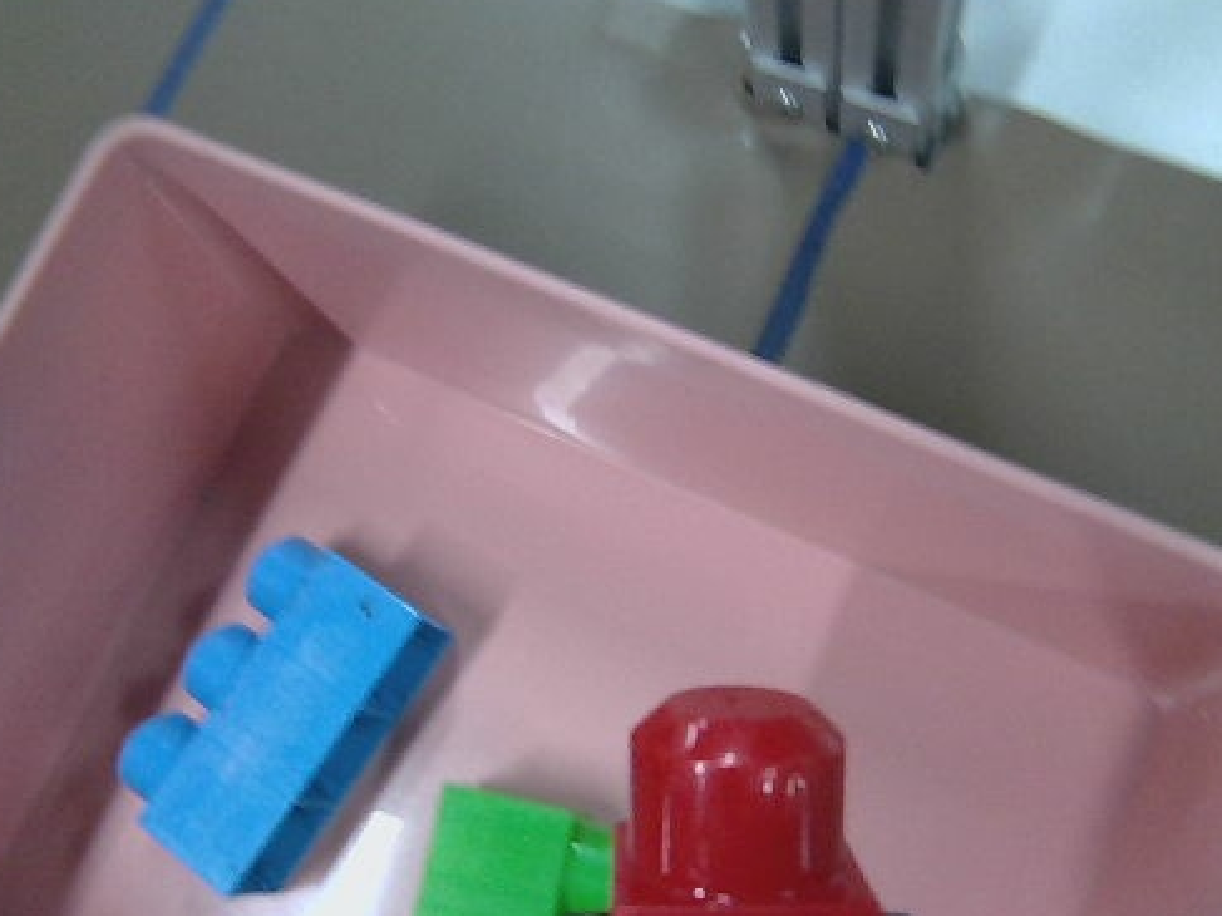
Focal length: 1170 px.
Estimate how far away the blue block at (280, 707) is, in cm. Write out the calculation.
Real size ≈ 9.5 cm
Opposite edges: (176, 854), (371, 580)
Apparent size = sqrt((371 - 176)^2 + (854 - 580)^2) = 336 px
Depth = focal length * real size / apparent size = 1170 * 9.5 / 336 = 33.1 cm
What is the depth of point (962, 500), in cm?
27.0
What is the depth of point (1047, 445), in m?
0.356
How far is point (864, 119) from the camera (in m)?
0.369
